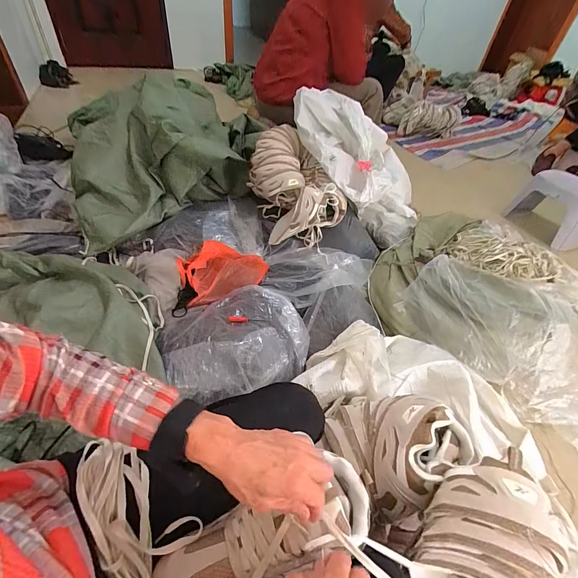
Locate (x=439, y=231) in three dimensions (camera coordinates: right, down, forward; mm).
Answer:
(559, -215, 1182)

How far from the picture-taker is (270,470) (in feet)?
0.955

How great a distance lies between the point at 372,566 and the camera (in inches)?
12.59

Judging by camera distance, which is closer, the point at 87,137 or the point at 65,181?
the point at 87,137

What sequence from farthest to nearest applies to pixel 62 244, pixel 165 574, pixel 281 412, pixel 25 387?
pixel 62 244 > pixel 281 412 > pixel 165 574 > pixel 25 387

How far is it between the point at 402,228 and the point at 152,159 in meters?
0.941

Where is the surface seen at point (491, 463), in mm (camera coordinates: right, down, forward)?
(255, 219, 400)

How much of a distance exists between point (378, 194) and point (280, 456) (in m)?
0.994

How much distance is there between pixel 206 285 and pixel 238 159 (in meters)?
0.457

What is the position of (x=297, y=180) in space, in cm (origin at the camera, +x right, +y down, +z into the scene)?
(2.8, -34.2, 100.6)

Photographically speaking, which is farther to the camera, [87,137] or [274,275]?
[87,137]

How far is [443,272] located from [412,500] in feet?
2.411

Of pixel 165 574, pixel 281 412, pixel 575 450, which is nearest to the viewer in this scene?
pixel 165 574

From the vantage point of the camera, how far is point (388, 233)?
126.7 centimetres

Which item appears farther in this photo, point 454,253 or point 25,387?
point 454,253

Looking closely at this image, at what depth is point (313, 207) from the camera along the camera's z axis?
0.939m

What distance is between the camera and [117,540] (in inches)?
12.72

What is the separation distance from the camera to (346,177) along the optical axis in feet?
3.536

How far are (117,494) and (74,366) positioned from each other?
0.162m

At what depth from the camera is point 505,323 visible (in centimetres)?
86.3

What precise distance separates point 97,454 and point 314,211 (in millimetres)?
771

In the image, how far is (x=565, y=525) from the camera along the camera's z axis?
69.4cm

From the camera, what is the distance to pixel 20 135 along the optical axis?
163.3 centimetres
